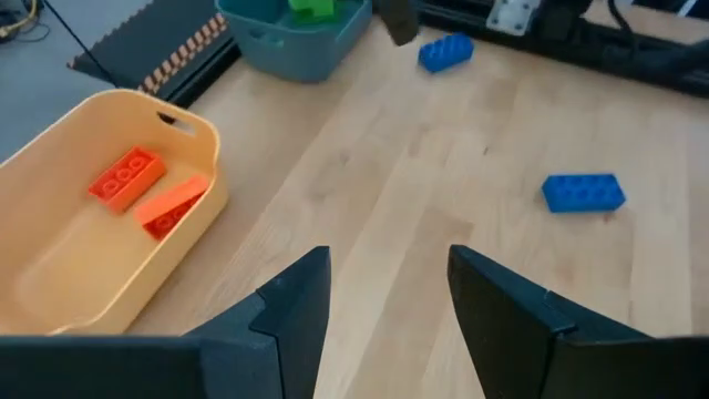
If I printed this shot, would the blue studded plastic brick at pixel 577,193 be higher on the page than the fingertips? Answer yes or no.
Yes
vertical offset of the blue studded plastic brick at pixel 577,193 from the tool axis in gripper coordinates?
4.9 cm down
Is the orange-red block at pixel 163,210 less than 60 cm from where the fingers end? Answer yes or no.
Yes
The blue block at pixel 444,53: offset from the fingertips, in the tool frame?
9.6 cm right, 7.8 cm up, 38.0 cm forward
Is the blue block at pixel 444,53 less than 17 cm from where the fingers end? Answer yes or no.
No
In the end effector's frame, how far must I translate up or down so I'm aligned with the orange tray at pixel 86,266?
10.4 cm down
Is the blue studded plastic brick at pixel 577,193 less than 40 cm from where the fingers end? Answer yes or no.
Yes
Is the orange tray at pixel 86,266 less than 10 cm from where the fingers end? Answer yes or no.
No
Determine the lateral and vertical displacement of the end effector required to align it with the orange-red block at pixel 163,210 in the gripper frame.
17.9 cm left, 5.6 cm down
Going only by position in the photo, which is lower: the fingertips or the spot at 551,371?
The spot at 551,371
